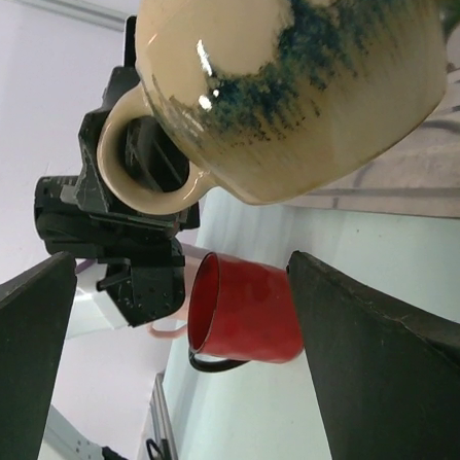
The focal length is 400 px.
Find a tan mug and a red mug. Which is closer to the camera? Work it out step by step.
Tan mug: at (284, 74), depth ≈ 10.4 cm
Red mug: at (243, 320), depth ≈ 31.5 cm
Comparison: 10.4 < 31.5
Closer to the camera: tan mug
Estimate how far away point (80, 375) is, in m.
0.904
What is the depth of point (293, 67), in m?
0.102
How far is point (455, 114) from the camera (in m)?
0.232
